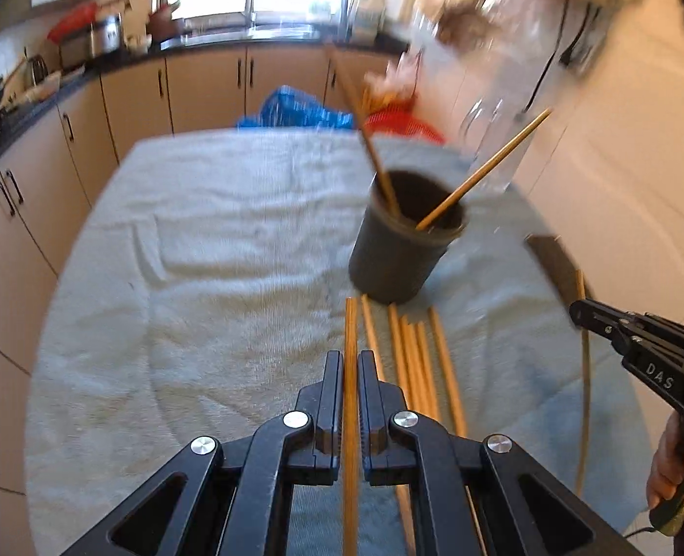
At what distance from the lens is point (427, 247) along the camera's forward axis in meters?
0.220

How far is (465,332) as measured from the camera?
0.275 m

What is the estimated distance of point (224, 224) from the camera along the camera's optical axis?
313 millimetres

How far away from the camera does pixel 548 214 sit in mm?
557

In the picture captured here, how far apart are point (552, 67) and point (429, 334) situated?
2.252 feet

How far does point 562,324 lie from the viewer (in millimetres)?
302

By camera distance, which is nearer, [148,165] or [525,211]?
[148,165]

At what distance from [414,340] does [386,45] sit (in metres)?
1.470

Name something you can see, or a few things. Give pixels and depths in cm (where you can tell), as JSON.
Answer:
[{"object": "towel-covered table", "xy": [207, 250], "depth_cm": 28.6}, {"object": "clear glass jug", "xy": [500, 118]}, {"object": "blue bag", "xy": [290, 111], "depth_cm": 75.1}, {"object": "dark round cup", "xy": [405, 238], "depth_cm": 21.7}]

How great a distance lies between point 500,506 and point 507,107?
517 mm

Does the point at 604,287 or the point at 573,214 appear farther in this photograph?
the point at 573,214

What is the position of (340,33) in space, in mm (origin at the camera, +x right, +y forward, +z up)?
(-18, 1239, 1335)

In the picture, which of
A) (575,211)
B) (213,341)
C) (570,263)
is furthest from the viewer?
(575,211)

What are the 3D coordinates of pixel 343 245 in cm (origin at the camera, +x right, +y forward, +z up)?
(0.2, 32.0, 3.5)

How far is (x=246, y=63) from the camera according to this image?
1.006 meters

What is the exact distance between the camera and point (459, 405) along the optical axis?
22.1 centimetres

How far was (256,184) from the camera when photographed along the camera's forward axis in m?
0.366

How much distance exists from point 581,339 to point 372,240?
30.7 centimetres
